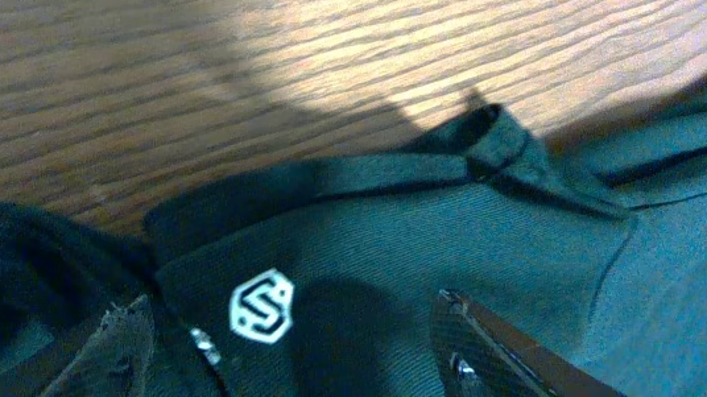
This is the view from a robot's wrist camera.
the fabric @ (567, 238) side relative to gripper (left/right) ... right
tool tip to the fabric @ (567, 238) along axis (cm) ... 6
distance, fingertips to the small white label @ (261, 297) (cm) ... 2
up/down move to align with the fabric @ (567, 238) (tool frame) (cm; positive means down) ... 2
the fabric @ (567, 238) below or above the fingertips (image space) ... above
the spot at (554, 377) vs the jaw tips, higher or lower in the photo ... lower
